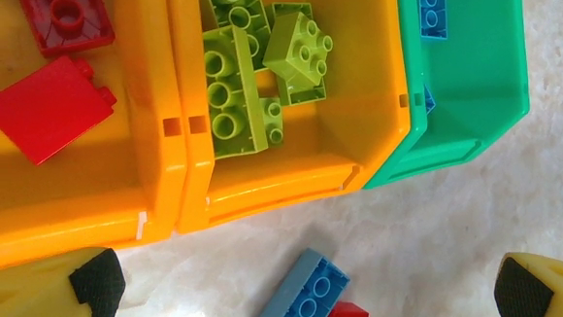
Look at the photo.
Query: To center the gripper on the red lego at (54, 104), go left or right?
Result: Left.
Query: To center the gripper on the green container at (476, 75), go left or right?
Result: Right.
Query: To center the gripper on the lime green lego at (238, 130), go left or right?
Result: Left.
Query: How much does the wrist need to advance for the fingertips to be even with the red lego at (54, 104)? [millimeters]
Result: About 80 mm.
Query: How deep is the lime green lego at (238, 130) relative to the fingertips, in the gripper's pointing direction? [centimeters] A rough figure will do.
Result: About 10 cm.
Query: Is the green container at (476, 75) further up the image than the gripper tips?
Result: Yes.
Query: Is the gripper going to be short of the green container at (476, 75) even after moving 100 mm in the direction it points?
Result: Yes.
